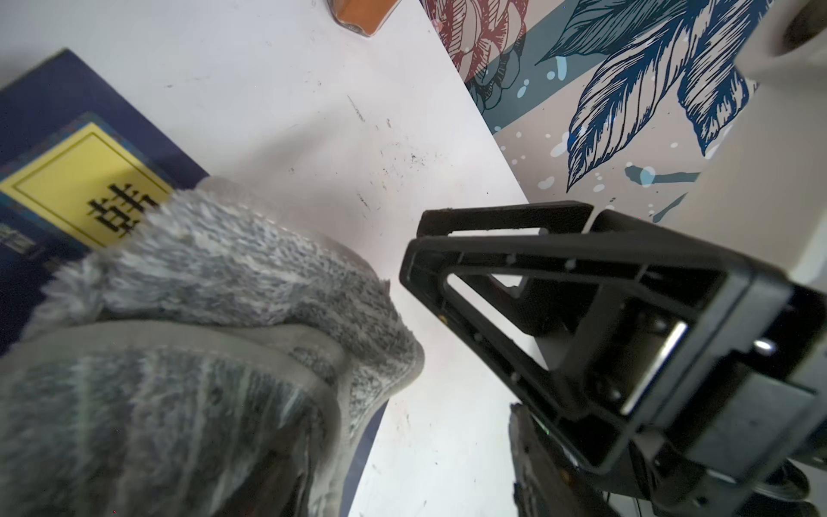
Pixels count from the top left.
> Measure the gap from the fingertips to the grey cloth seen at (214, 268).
79 mm
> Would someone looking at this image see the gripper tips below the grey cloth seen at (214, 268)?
yes
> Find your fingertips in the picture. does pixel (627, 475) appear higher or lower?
lower
